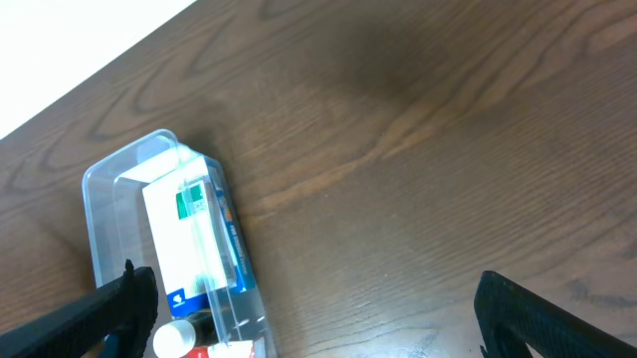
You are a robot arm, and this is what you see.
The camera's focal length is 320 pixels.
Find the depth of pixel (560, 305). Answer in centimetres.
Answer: 29
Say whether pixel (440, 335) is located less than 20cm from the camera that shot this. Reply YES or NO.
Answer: NO.
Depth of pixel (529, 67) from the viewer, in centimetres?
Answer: 33
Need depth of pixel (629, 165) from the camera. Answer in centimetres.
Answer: 29
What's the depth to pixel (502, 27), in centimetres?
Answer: 34
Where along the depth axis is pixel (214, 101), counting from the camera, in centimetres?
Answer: 44
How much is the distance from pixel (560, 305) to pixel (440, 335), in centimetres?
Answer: 11
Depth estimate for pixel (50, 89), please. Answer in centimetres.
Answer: 52
